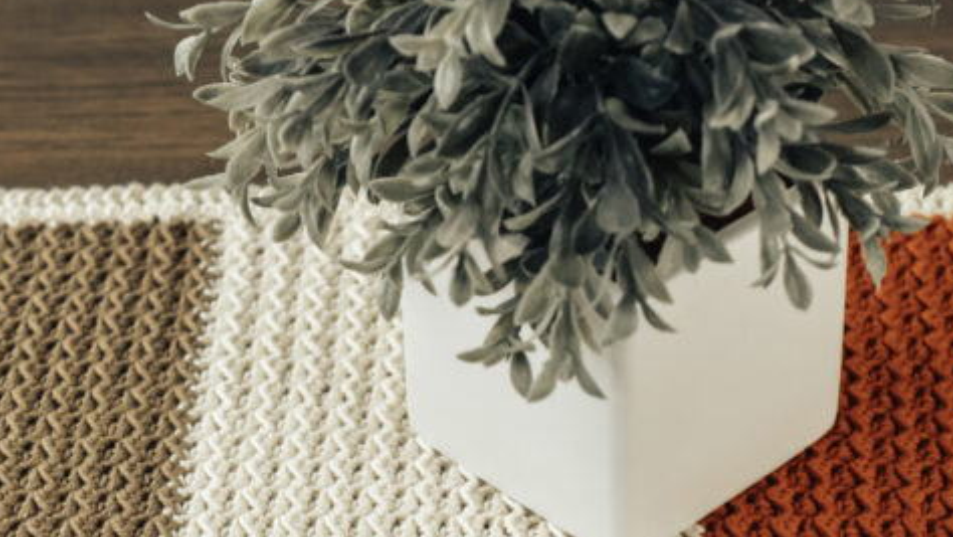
Pixel (x=143, y=77) is at a depth of 0.992 metres.
Seen from the camera, the white square planter lies at a depth of 0.773 metres.
The image puts pixel (x=145, y=27) at a depth of 1.011 metres.
The camera's distance to pixel (x=298, y=145) comes out to 0.719 metres.
